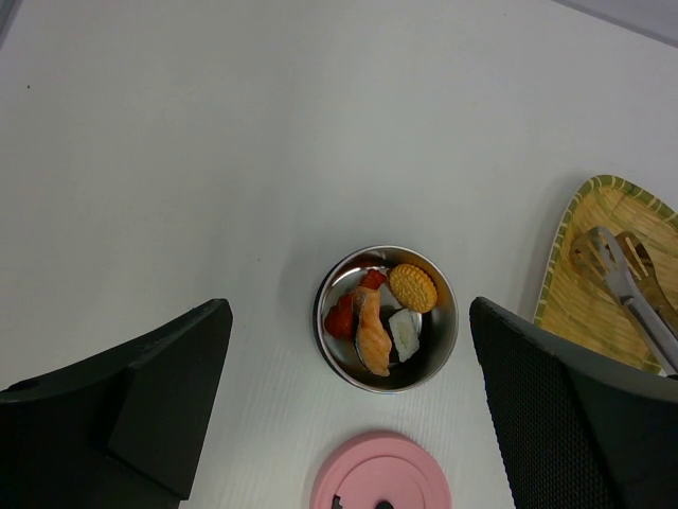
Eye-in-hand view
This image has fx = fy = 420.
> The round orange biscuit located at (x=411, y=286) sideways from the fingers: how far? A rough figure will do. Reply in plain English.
For the round orange biscuit located at (x=411, y=286): 6 cm to the right.
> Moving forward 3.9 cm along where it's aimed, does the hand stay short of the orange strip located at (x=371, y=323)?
Yes.
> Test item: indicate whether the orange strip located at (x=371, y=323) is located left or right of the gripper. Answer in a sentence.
Pretty sure it's right.
